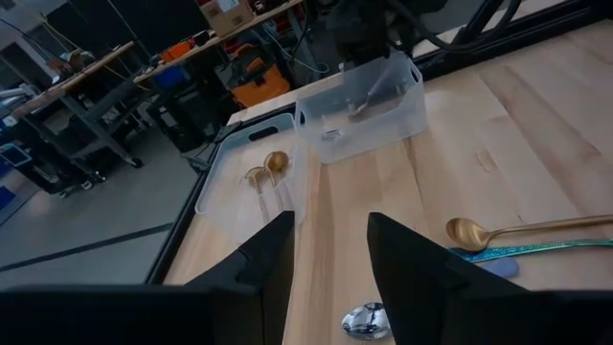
A scan reads the image's pixels row by row starting from the top. Which does it reach first, the silver spoon at pixel x=365, y=325 or the gold spoon at pixel x=466, y=233? the gold spoon
After turning the image 90 degrees clockwise, is the gold spoon at pixel x=466, y=233 above or below the silver spoon at pixel x=365, y=325? below
If sunlight bounced off a mirror at the silver spoon at pixel x=365, y=325 and landed on the gold spoon at pixel x=466, y=233, which way in the frame would the reflected light travel, right or left? right
Would a line sliding down from the top of the photo reach the gold spoon at pixel x=466, y=233 before the silver spoon at pixel x=365, y=325? yes
